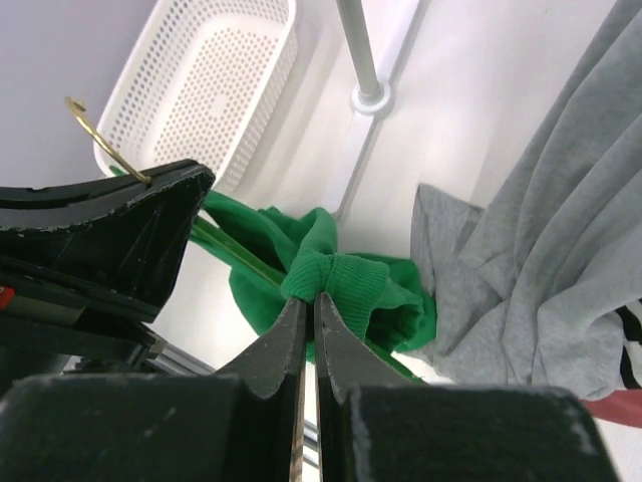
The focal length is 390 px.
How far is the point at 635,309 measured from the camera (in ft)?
1.152

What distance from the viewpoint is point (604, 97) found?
28.8 centimetres

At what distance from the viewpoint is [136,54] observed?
0.595m

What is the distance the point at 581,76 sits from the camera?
312 millimetres

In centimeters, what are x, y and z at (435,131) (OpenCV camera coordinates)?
(15.8, -15.5, 53.8)

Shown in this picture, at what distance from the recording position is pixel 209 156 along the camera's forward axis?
24.48 inches

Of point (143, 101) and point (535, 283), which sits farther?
point (143, 101)

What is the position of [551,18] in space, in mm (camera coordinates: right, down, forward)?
(310, -304, 523)

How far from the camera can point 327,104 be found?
1.933 feet

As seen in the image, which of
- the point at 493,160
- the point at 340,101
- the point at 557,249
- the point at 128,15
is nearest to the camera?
the point at 557,249

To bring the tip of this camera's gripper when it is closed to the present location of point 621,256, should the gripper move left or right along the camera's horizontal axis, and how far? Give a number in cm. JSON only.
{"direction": "right", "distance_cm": 19.3}

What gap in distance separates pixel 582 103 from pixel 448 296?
0.243 metres

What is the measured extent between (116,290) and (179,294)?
0.445 m

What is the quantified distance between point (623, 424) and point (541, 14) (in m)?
0.517

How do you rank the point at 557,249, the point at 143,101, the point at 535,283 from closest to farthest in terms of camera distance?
the point at 557,249
the point at 535,283
the point at 143,101

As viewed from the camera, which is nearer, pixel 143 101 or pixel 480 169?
pixel 480 169

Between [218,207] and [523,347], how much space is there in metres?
0.344

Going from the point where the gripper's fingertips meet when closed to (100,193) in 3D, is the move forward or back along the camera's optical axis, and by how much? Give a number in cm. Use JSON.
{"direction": "forward", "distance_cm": 2.8}

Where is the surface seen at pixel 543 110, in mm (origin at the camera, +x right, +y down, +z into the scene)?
(288, -173, 504)

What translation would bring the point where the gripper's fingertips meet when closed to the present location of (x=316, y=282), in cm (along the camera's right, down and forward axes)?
(0.2, -0.6, 0.0)

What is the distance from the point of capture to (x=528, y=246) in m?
0.398

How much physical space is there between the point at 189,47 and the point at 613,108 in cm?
62.3

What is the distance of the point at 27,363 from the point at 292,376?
130 mm

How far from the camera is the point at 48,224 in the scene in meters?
0.141

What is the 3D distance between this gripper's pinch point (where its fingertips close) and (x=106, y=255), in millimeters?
94

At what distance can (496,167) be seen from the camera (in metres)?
0.507
